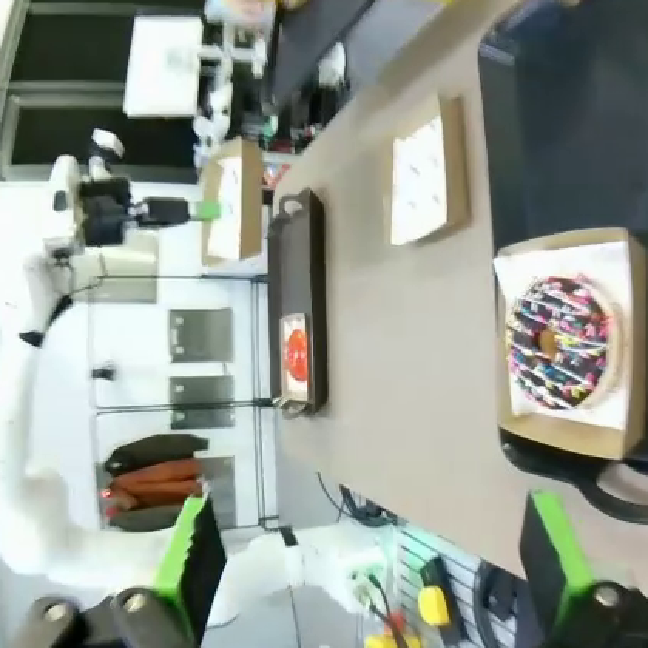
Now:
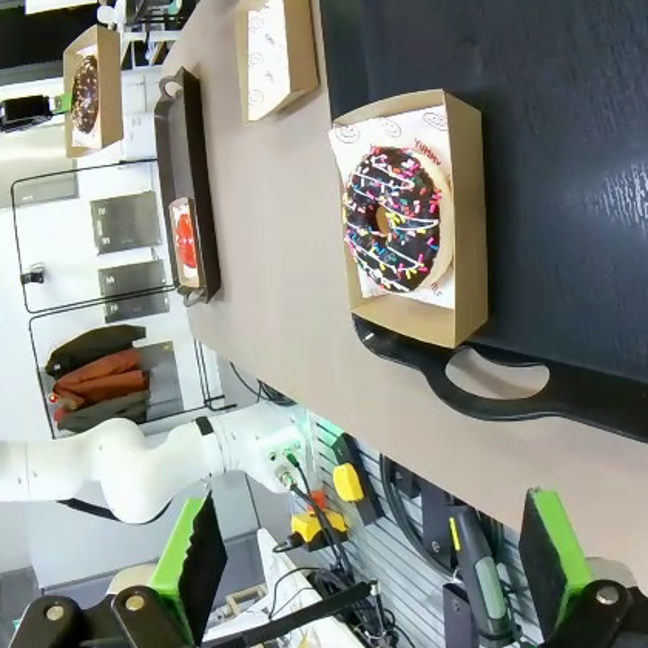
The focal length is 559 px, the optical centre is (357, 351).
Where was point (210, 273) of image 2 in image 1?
[318, 389]
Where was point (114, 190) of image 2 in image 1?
[194, 302]
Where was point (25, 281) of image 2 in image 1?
[95, 376]
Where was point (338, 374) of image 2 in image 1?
[463, 492]
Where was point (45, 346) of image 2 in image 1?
[107, 443]
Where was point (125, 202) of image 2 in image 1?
[202, 315]
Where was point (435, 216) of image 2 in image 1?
[604, 340]
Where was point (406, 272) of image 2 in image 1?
[572, 389]
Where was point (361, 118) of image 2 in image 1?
[531, 249]
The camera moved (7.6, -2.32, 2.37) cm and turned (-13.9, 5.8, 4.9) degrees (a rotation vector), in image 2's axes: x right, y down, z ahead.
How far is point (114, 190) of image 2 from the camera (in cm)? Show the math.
Same point in image 1: (194, 302)
Lens distortion: too large to triangulate
Depth by eye ≈ 381.8 cm
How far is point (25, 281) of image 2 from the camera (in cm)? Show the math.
Same point in image 1: (95, 376)
Lens distortion: too large to triangulate
Depth by eye ≈ 354.6 cm
